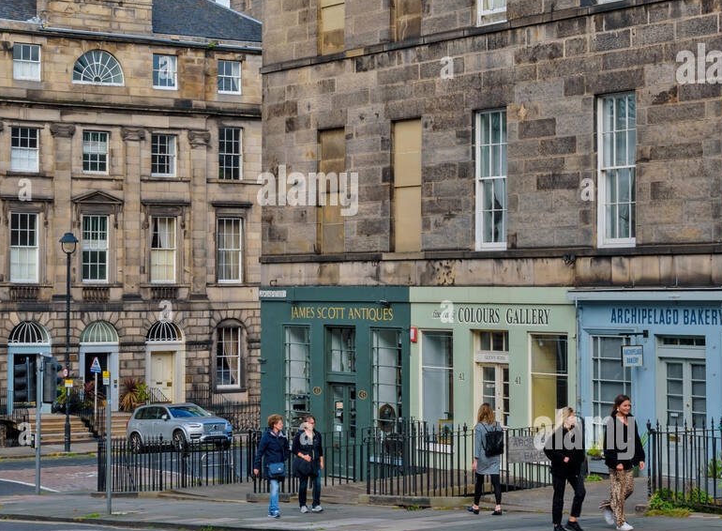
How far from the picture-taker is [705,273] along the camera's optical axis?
25717 millimetres

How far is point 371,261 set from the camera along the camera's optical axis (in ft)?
107

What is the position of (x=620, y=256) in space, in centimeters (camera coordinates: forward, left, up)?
(2720, -481, 17)

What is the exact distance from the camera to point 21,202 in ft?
188

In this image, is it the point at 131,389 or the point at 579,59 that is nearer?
the point at 579,59

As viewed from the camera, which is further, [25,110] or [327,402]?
[25,110]

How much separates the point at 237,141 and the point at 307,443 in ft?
126

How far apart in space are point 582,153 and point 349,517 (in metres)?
8.50

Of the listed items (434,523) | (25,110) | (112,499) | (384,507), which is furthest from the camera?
(25,110)

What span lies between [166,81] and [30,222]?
850 centimetres

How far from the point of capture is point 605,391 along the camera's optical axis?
89.8 ft

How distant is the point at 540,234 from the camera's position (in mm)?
28784

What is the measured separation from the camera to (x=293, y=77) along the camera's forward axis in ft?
113

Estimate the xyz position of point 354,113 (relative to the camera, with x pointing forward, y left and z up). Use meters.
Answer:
(32.95, 0.14, 3.44)

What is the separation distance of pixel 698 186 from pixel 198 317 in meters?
37.7

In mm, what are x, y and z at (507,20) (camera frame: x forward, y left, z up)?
(29499, -2975, 4974)

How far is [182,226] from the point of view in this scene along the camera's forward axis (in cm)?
6087

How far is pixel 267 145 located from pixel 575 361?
1085cm

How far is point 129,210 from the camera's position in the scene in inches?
2346

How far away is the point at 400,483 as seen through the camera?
2839 cm

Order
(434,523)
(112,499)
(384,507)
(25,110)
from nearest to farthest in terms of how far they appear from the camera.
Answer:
(434,523) < (384,507) < (112,499) < (25,110)

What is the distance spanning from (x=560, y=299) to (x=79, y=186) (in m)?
34.2
